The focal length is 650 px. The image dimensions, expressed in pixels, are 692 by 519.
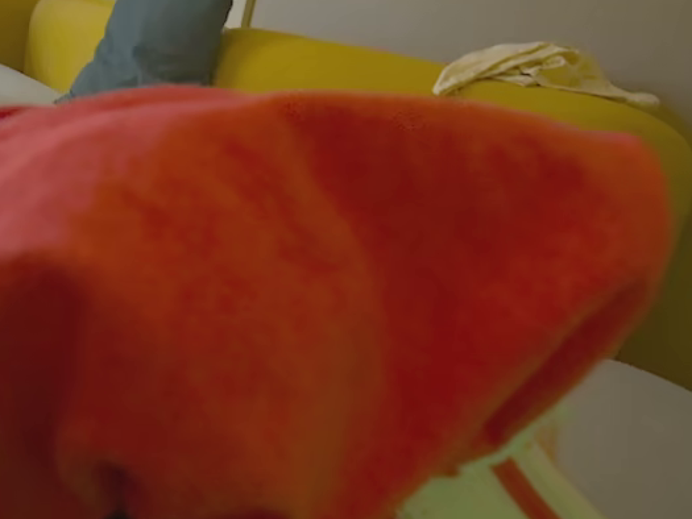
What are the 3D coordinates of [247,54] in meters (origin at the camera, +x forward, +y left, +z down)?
(1.392, 0.209, -0.435)

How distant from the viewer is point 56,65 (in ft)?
6.781

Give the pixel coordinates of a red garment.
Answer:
[168,320]

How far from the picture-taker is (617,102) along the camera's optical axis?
3.492 ft

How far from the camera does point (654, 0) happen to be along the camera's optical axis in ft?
3.751

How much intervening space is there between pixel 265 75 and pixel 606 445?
0.972 metres

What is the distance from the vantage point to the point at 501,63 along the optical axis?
1.109 meters

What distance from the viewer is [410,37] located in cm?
144.9

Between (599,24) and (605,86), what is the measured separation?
0.502 ft

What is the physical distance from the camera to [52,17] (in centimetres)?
211.7

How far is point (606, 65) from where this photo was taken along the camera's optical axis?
1180mm

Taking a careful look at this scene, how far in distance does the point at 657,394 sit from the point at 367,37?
1028 millimetres

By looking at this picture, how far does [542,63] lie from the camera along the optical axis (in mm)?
1109

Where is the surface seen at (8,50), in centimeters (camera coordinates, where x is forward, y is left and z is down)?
(227.1, 124.1, -78.1)
